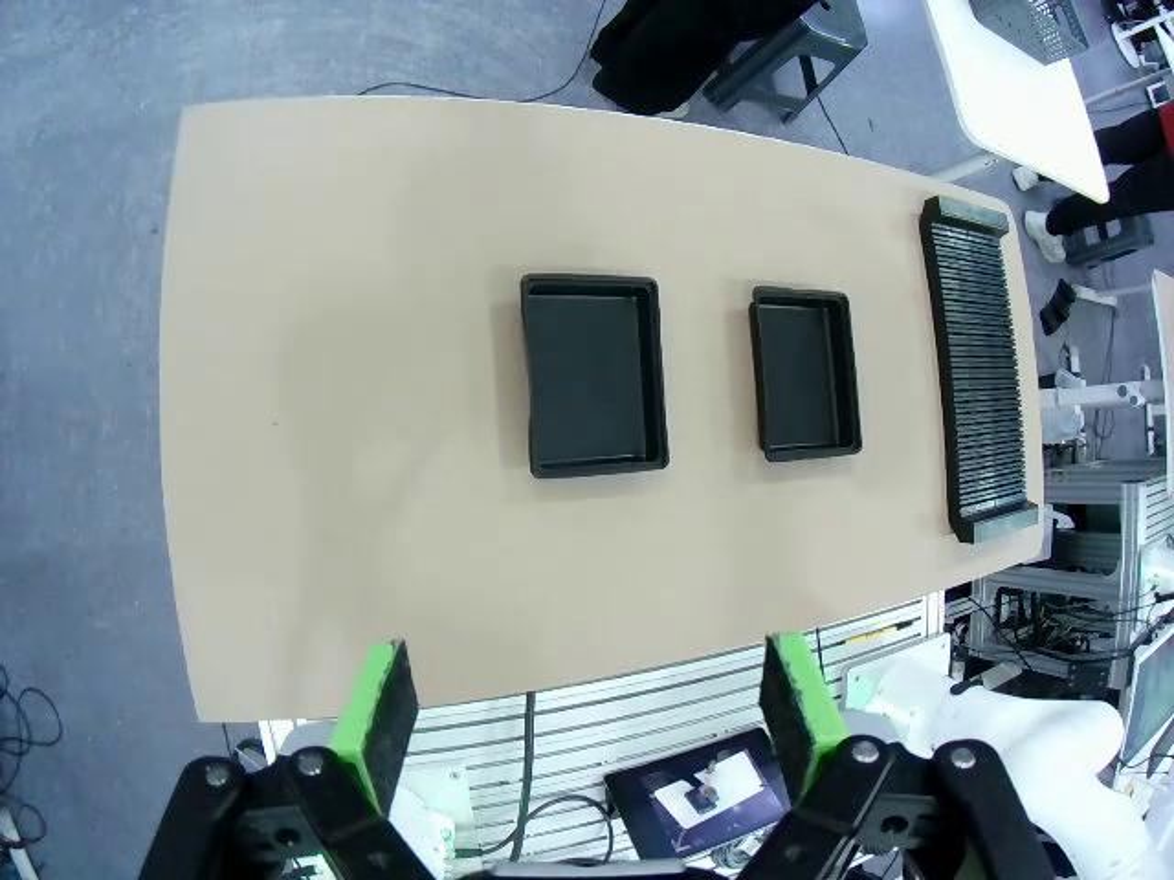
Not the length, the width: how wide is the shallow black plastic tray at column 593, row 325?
approx. 129 mm
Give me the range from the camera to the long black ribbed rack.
approx. 818 mm
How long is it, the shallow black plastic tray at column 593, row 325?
approx. 189 mm
